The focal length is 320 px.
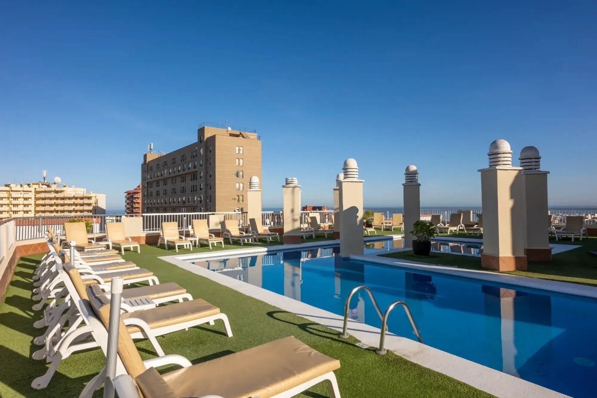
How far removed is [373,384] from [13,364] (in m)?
3.46

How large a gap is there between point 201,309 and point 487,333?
4.16 meters

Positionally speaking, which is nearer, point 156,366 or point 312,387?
point 156,366

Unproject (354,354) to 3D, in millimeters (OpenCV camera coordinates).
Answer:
(591, 1633, 3369)

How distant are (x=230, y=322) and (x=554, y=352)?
420 centimetres

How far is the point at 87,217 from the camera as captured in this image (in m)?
13.8

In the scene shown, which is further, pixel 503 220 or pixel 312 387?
pixel 503 220

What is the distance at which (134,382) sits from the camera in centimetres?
134

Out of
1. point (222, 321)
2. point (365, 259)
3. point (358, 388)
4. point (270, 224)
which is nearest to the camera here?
point (358, 388)

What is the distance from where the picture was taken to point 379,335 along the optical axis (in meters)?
3.87

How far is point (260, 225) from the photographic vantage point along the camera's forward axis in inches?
626

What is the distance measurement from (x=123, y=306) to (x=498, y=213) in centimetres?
852

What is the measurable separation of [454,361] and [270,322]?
226 centimetres

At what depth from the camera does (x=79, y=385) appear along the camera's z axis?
9.17 ft

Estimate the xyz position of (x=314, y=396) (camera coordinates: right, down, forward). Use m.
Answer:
(0.13, 1.63, 2.65)

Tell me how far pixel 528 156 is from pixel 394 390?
9.86 metres

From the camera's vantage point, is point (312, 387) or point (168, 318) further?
point (168, 318)

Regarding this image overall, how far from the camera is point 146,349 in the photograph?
3.62 metres

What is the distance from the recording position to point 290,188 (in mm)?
14984

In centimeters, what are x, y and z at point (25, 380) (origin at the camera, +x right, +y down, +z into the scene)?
(-242, 162, 286)

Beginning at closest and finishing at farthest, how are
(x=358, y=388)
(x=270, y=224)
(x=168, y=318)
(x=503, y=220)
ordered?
1. (x=358, y=388)
2. (x=168, y=318)
3. (x=503, y=220)
4. (x=270, y=224)

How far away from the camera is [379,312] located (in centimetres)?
399

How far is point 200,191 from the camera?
7838 centimetres
